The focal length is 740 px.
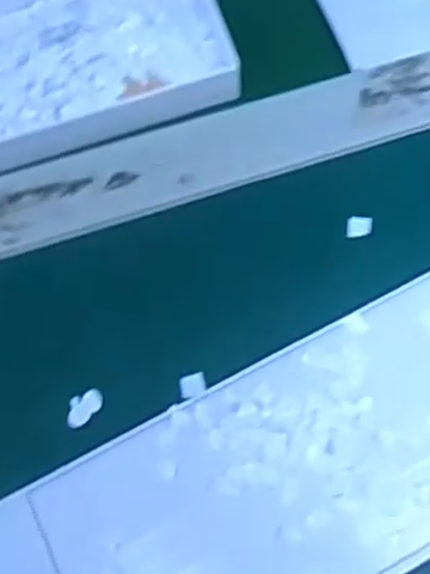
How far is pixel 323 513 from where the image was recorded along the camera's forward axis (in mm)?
294

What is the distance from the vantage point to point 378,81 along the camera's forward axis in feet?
1.182

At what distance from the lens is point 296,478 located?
0.299 metres

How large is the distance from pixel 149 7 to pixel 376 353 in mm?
215

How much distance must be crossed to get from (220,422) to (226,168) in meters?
0.120

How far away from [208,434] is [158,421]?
0.022 m

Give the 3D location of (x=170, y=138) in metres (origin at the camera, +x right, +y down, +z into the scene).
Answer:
(-0.022, -0.072, 0.356)

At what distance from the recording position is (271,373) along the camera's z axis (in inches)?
12.37

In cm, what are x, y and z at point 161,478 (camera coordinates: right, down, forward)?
(-2.1, 7.6, 30.3)

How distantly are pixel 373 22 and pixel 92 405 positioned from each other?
23.8cm

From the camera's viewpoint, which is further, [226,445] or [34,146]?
[34,146]

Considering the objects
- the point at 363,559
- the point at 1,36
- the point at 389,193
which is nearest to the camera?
the point at 363,559

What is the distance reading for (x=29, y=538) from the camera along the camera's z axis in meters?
0.299

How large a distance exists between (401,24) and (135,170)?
0.159 metres

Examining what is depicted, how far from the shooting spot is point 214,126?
0.356 meters

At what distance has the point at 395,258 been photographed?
0.339 meters

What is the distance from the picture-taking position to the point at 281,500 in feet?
0.975

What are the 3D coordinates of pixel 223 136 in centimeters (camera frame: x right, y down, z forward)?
(0.4, -7.3, 35.5)

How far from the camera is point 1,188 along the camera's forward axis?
0.351 meters

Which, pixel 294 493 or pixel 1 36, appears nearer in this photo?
pixel 294 493

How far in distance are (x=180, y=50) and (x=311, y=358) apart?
6.76 inches

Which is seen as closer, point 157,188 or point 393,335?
point 393,335

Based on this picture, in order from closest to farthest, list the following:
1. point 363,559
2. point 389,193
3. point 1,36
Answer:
point 363,559
point 389,193
point 1,36
